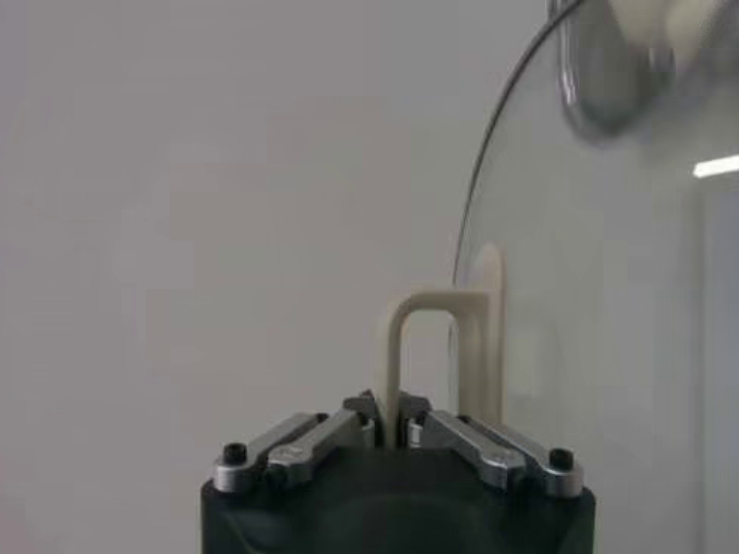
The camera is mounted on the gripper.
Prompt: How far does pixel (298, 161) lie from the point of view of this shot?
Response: 578 mm.

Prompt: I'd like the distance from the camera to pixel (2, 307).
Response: 597 mm.

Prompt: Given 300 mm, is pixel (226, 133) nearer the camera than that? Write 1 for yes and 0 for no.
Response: 0

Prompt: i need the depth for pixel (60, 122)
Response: 602 mm.

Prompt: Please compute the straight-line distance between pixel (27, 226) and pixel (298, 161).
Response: 346 mm.

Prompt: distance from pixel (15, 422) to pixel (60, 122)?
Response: 369 mm.

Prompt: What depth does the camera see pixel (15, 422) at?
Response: 588 mm.

